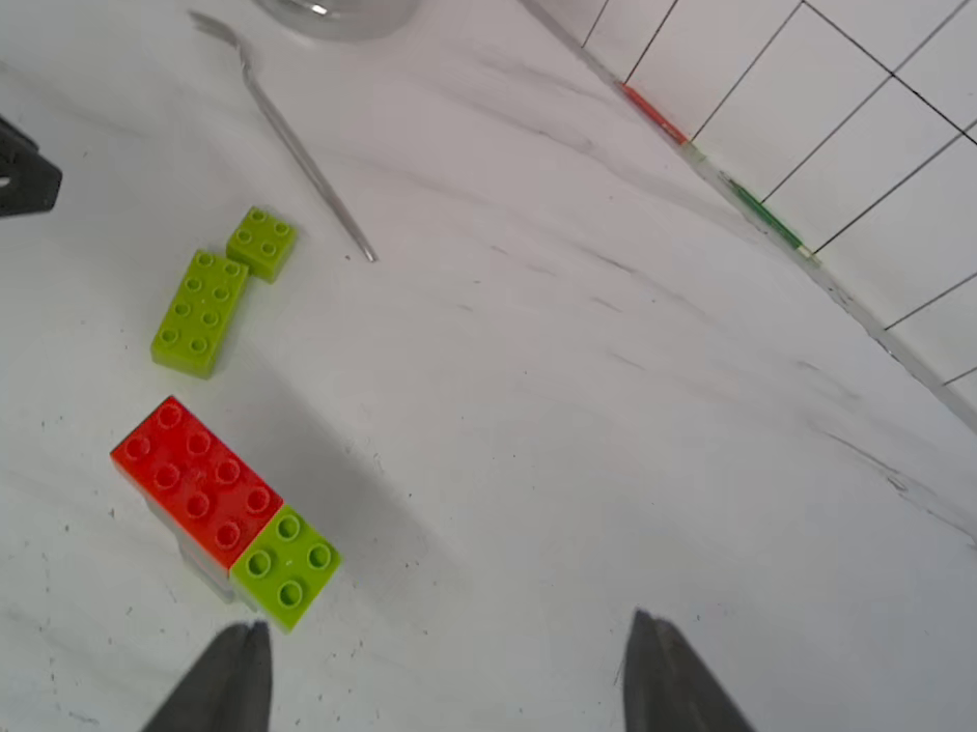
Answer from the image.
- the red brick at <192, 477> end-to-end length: 0.063m
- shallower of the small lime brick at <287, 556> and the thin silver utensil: The small lime brick
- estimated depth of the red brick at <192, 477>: 0.276m
